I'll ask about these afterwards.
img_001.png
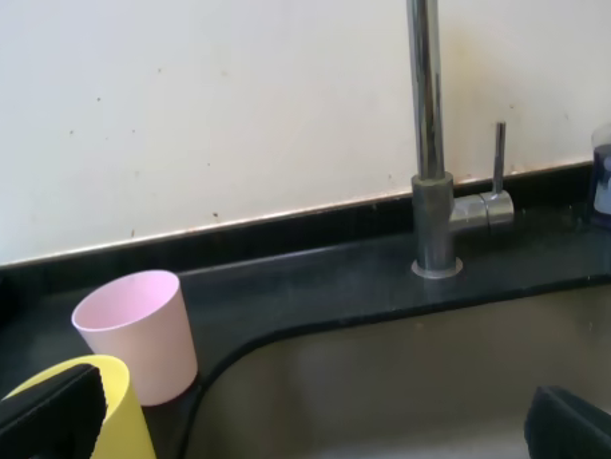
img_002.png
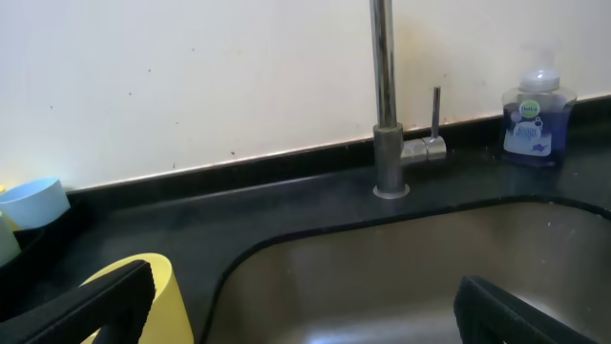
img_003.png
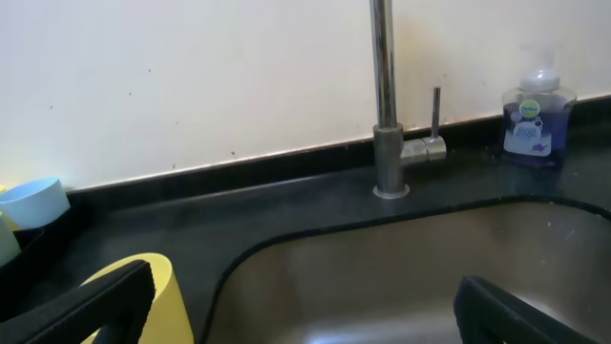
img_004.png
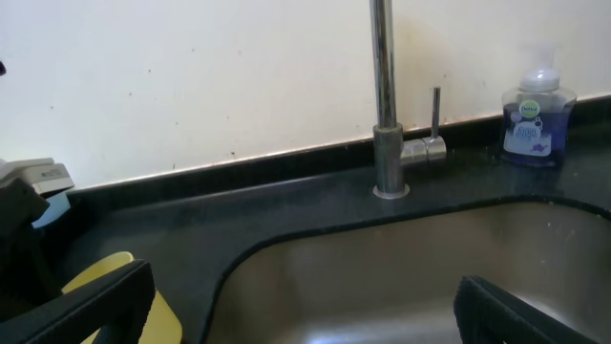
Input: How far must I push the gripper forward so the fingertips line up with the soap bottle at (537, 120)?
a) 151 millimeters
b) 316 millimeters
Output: b)
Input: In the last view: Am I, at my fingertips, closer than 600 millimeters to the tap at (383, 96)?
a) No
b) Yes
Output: b)
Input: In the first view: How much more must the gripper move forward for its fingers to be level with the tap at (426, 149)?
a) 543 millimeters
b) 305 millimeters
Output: b)
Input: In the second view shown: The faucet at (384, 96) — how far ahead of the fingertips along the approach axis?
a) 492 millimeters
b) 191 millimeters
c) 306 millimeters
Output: c)
